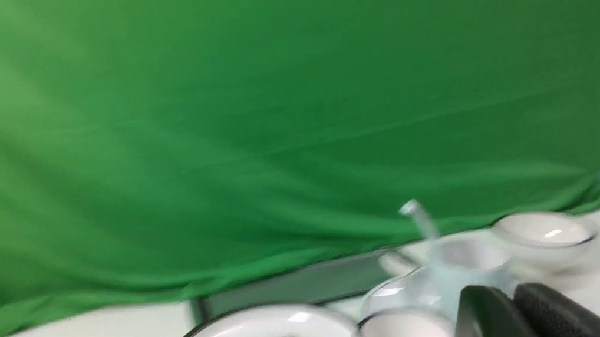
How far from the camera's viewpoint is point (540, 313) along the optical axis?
0.328 feet

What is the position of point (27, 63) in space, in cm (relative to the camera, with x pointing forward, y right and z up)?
(55.6, -28.1, 10.8)

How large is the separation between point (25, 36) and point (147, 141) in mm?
159

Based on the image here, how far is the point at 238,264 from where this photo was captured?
667 millimetres

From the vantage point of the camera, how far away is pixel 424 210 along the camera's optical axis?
0.746 m

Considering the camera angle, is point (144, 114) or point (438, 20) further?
point (438, 20)

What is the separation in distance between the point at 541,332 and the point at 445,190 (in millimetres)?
674

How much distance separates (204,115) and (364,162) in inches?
8.61

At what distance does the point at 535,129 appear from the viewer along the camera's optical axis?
2.559ft

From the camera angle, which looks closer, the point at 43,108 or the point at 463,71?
the point at 43,108

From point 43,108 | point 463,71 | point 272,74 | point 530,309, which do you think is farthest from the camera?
point 463,71

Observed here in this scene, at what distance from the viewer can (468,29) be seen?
2.336 ft

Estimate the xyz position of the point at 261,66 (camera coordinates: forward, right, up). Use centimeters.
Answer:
(63.1, -4.5, 12.0)

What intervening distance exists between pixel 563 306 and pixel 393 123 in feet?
2.009

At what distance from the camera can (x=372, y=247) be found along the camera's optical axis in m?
0.715

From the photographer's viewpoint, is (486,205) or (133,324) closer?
(133,324)

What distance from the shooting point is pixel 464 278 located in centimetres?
46.5

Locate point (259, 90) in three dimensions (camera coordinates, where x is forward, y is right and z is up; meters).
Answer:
(0.636, -0.048, 0.093)

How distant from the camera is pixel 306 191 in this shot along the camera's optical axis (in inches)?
26.72

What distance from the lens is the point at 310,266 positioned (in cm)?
67.8

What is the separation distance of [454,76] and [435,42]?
54 millimetres

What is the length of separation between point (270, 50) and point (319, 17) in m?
0.072

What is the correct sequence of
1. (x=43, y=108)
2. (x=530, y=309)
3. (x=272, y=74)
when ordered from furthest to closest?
1. (x=272, y=74)
2. (x=43, y=108)
3. (x=530, y=309)
